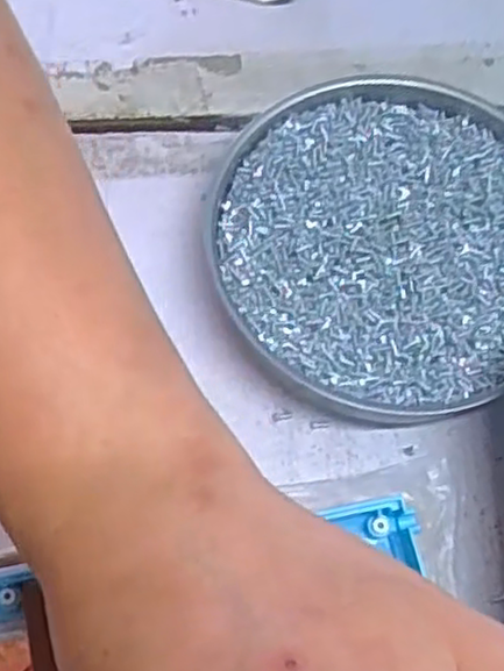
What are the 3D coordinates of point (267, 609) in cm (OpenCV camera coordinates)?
(0.3, 5.6, 16.4)

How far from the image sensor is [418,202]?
1.066ft

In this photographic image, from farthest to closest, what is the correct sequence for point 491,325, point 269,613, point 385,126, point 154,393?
point 385,126 > point 491,325 > point 154,393 > point 269,613

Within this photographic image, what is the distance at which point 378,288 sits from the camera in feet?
1.018

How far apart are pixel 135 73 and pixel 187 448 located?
21.3 cm

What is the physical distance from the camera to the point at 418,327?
30.3 centimetres

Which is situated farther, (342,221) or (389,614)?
(342,221)

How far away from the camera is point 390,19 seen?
1.203ft

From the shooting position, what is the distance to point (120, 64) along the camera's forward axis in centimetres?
35.3

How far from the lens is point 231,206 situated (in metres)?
0.314

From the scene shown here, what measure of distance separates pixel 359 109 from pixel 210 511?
0.204m

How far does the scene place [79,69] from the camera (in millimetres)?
350

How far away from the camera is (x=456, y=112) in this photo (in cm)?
33.5

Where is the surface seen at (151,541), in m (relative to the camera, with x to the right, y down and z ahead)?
(-0.022, 0.044, 0.175)

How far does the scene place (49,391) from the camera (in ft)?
0.592

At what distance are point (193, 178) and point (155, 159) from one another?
18 millimetres

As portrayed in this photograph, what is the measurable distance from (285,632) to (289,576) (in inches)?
0.57

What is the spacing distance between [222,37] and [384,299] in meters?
0.140

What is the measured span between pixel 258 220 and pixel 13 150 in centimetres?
13.2

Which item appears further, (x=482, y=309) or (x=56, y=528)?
(x=482, y=309)

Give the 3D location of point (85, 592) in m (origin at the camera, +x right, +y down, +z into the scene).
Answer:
(-0.036, 0.055, 0.172)

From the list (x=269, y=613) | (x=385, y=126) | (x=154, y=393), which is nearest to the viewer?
(x=269, y=613)
